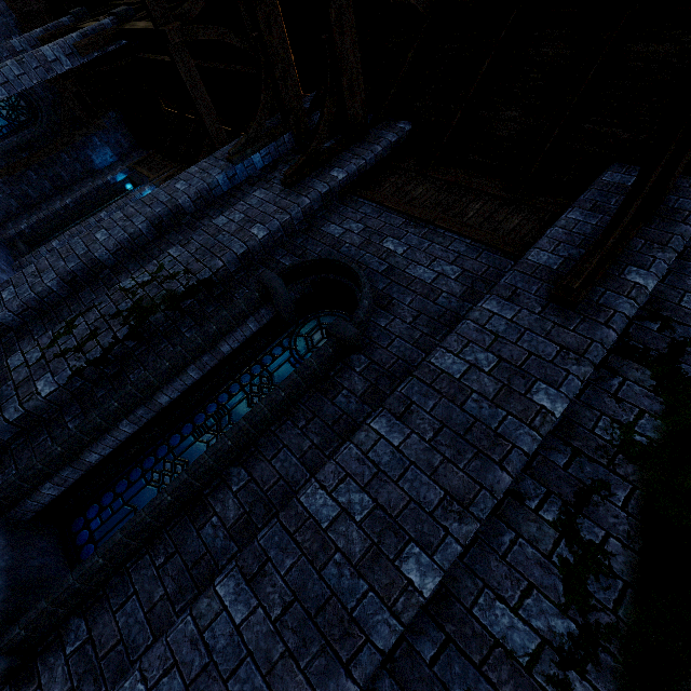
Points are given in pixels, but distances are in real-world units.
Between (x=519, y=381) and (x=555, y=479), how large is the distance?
0.73 meters

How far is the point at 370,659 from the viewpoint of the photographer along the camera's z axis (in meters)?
1.92

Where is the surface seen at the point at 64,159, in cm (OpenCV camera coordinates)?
(-1229, -814, 1510)

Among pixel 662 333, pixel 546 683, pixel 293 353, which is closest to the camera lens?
pixel 546 683

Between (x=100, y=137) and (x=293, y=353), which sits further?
(x=100, y=137)

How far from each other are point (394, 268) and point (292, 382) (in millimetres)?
1875

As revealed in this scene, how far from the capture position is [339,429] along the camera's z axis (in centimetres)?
304

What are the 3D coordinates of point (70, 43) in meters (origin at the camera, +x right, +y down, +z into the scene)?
(-6.73, -7.39, 8.46)

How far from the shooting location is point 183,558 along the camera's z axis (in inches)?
106

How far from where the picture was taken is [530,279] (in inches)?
126

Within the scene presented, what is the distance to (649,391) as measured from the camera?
2.69 m

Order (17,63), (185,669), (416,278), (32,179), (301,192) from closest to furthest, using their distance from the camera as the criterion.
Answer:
(185,669) < (416,278) < (301,192) < (17,63) < (32,179)

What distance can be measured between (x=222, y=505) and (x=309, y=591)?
42.4 inches

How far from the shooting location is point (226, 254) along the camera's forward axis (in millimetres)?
4410

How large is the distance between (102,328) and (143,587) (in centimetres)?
282

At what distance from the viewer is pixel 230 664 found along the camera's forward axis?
202cm

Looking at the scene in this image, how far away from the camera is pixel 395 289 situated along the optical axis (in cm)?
385

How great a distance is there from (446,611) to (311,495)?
1112mm

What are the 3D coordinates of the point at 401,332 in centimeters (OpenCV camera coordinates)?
(56, -14, 350)

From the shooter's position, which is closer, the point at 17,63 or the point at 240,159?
the point at 240,159

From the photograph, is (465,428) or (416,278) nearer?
(465,428)

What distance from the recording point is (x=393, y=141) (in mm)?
5324

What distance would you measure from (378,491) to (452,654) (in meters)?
0.99
